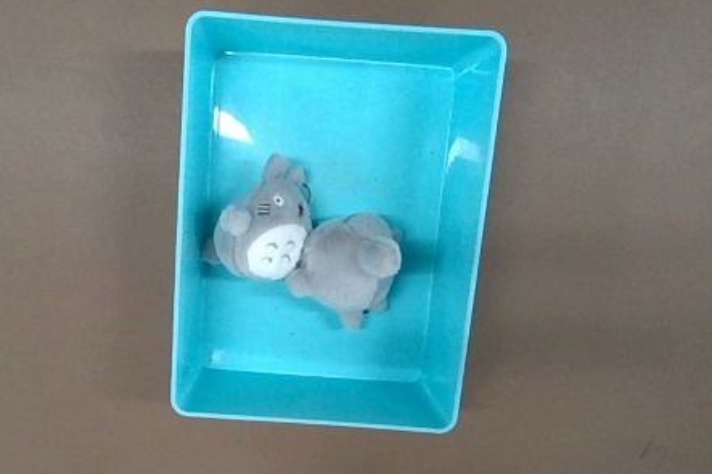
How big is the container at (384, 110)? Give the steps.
True size ≈ 32.5 cm
Edges: (319, 423), (347, 23)
Apparent size = sqrt((347 - 319)^2 + (423 - 23)^2) = 401 px
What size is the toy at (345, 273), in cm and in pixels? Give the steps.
True size ≈ 8.9 cm
Edges: (326, 306), (380, 219)
Apparent size = sqrt((380 - 326)^2 + (306 - 219)^2) = 102 px
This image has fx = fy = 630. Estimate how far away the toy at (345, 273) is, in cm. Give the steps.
Distance = focal length * true size / apparent size = 630 * 8.9 / 102 = 55.0 cm
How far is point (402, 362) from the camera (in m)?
0.62
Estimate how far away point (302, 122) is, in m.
0.57
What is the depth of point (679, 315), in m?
0.61
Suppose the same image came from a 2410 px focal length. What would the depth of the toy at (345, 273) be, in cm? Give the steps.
Distance = focal length * true size / apparent size = 2410 * 8.9 / 102 = 210.3 cm
